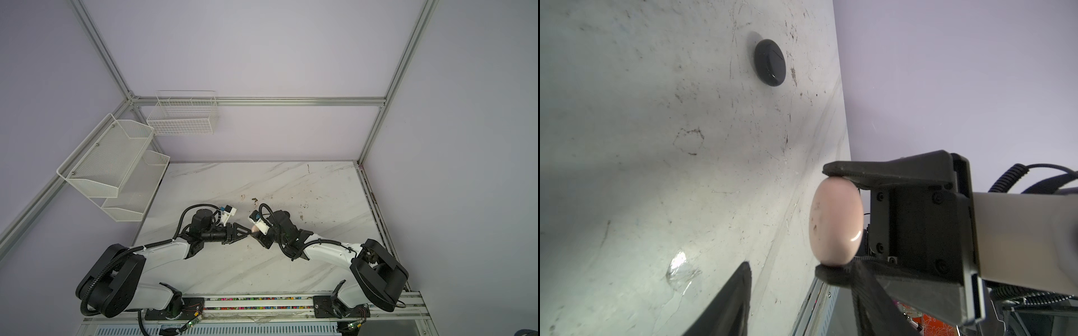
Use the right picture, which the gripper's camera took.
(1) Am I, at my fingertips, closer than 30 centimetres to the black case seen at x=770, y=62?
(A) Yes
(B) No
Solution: (A) Yes
